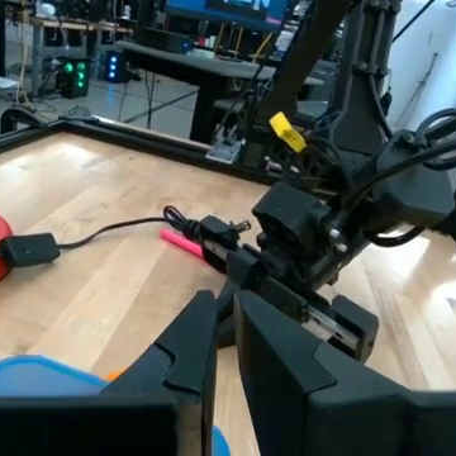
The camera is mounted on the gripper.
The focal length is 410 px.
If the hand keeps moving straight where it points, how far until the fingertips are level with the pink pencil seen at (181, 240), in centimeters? 34.9 centimeters.
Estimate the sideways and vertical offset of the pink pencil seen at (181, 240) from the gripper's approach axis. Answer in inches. Left: 0.5 inches, down: 4.6 inches.
